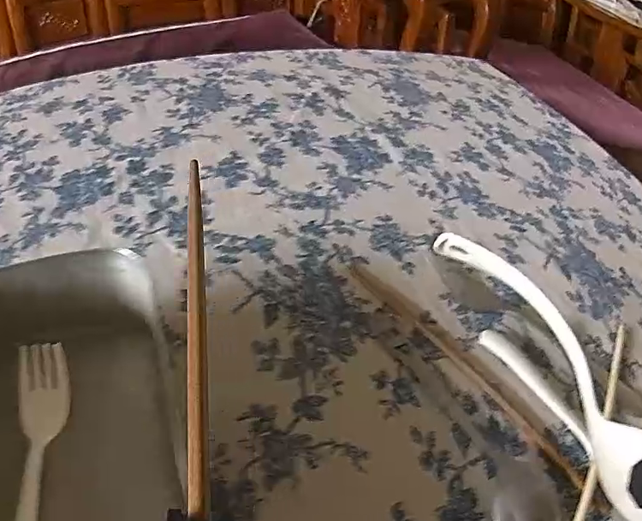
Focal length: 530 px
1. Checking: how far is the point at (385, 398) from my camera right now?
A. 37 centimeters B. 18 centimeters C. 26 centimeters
C
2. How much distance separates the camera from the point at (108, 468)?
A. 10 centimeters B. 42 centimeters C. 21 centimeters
C
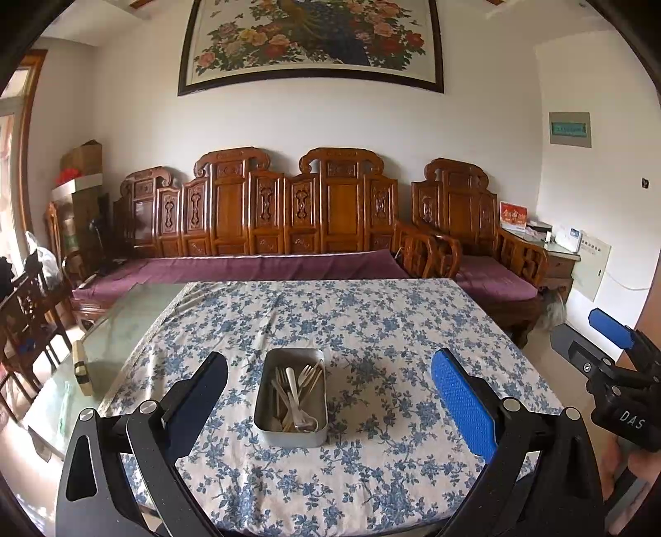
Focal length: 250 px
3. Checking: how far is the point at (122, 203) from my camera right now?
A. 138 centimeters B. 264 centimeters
A
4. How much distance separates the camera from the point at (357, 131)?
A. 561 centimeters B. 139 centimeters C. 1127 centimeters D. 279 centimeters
B
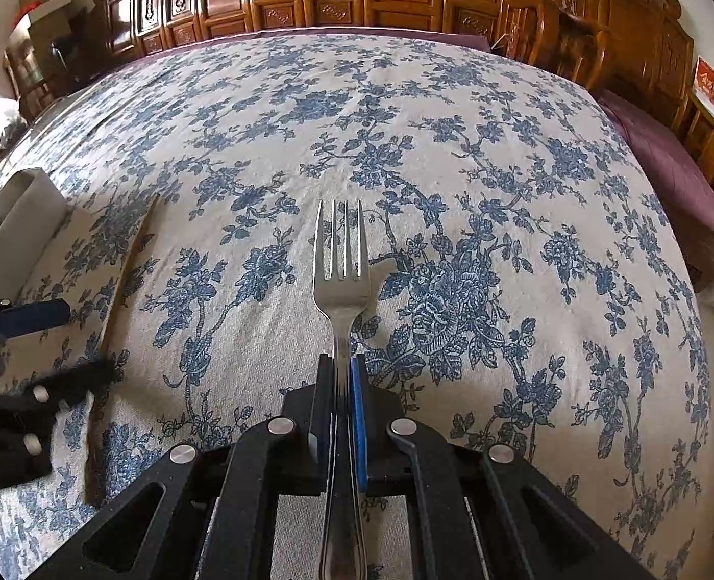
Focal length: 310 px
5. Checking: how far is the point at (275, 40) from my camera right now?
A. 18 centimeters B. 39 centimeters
B
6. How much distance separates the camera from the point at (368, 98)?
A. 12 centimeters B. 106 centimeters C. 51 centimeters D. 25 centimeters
D
